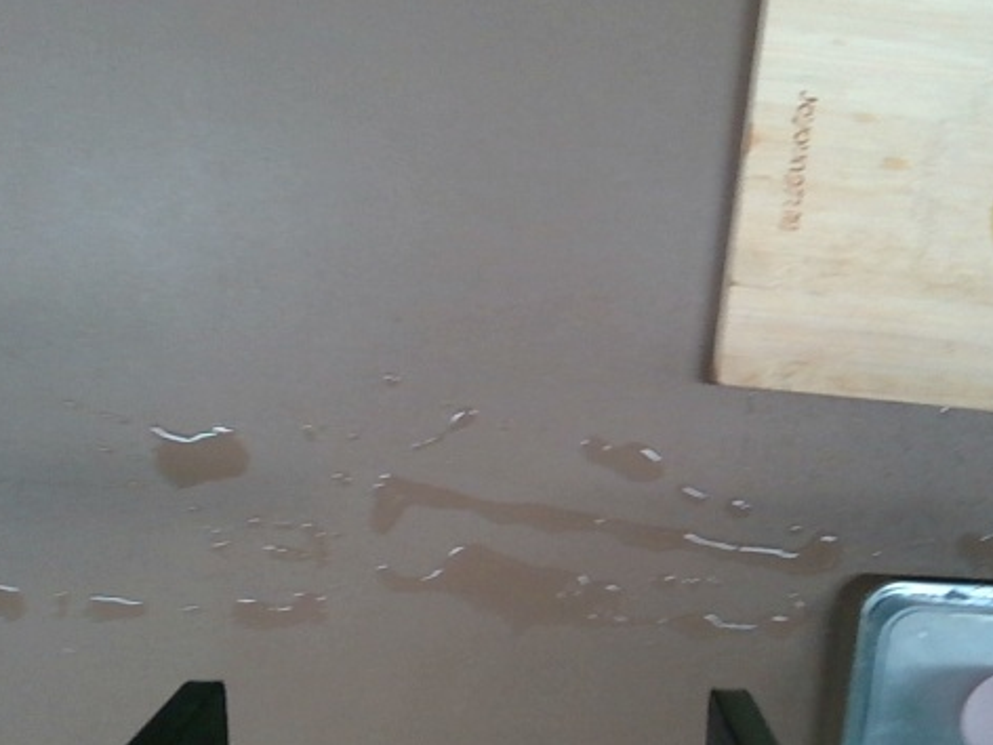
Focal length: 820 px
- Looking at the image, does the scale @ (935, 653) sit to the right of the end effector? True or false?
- True
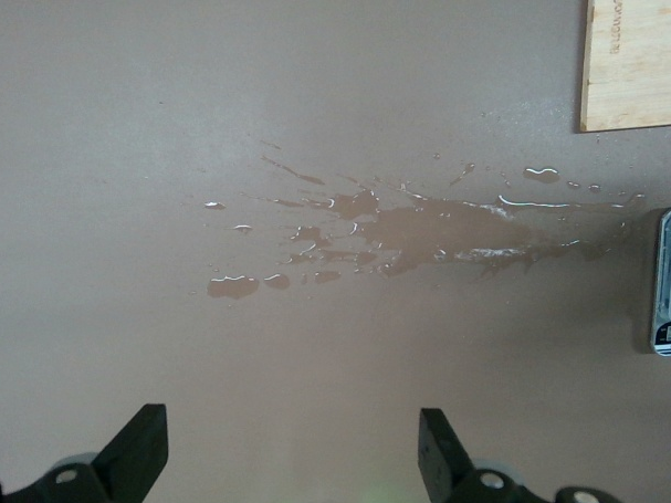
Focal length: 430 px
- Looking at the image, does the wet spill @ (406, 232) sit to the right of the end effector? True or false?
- True
